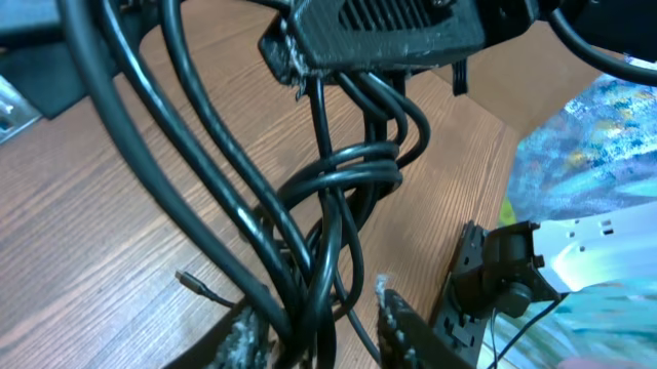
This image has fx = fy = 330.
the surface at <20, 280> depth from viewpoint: 0.329 m
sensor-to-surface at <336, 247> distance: 0.096 m
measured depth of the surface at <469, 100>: 0.840 m
